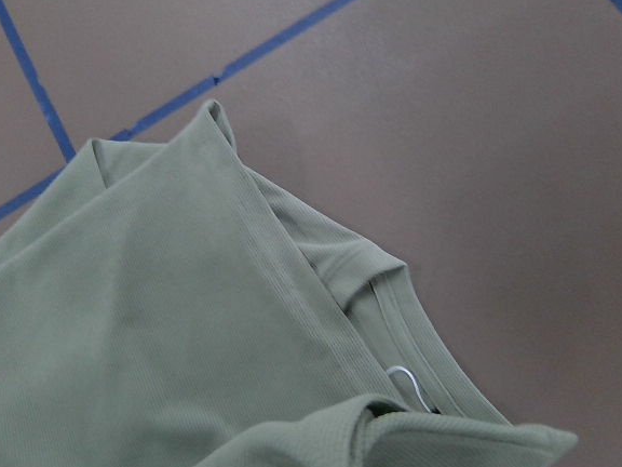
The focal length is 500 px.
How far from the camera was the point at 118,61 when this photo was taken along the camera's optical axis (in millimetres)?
391

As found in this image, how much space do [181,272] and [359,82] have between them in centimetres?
18.3

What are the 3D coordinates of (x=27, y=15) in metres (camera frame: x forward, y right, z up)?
(0.417, -0.241, 0.185)

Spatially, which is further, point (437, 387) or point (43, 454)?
point (43, 454)

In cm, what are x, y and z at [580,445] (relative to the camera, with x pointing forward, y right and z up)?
(28.5, 15.2, -12.0)

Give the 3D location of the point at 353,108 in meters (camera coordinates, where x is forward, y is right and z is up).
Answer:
(0.353, 0.030, 0.088)

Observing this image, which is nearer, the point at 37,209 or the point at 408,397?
the point at 408,397

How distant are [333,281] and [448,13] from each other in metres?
0.210

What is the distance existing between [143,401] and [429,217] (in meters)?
0.221

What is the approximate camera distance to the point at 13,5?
0.422 meters

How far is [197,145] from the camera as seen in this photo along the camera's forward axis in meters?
0.357

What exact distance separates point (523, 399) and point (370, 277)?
0.371 feet

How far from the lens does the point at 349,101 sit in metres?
0.354

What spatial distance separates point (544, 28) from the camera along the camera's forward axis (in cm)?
34.6

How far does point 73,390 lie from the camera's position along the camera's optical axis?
33.1cm

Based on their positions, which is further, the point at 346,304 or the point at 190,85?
the point at 190,85

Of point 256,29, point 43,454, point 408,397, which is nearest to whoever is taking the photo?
point 408,397

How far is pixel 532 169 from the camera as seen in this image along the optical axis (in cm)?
32.5

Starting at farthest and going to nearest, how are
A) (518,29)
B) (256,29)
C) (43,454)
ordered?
(256,29) > (518,29) > (43,454)

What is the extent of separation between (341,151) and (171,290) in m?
0.151

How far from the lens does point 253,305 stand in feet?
1.079

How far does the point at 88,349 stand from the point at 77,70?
0.723 feet

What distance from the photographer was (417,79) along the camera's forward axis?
0.351 meters
